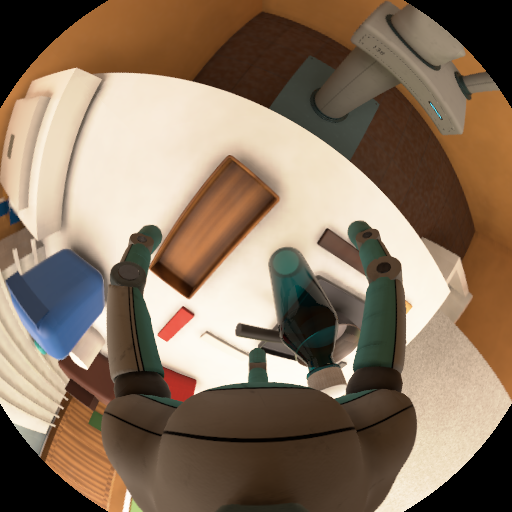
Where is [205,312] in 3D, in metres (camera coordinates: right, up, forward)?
(-0.102, -0.114, 0.337)

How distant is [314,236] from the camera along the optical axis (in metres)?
0.28

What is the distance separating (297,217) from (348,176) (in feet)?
0.36

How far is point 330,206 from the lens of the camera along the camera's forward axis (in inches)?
10.12

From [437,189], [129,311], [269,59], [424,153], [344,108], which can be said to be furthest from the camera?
[437,189]

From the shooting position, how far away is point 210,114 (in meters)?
0.20

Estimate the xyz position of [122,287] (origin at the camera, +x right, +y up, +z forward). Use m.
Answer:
(-0.065, -0.015, 0.069)

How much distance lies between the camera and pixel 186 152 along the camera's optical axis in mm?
222

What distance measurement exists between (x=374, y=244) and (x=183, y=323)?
36.6 centimetres

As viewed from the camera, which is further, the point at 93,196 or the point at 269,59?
the point at 269,59

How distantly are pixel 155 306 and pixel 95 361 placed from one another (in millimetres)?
505

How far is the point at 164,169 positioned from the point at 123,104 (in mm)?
177

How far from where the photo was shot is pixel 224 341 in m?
0.37

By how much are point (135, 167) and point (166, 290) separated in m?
0.24

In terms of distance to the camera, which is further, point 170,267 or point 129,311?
point 170,267

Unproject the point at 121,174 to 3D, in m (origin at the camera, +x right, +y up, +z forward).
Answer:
(-0.235, 0.142, 0.226)

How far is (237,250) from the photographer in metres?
0.28

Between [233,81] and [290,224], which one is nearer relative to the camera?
[290,224]

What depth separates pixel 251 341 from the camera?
14.69 inches

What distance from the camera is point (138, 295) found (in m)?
0.07

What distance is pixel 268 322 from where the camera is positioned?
1.144 ft

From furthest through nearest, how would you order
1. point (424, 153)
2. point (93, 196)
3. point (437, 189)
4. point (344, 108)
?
point (437, 189) > point (424, 153) > point (344, 108) > point (93, 196)

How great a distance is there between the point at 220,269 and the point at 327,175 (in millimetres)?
232
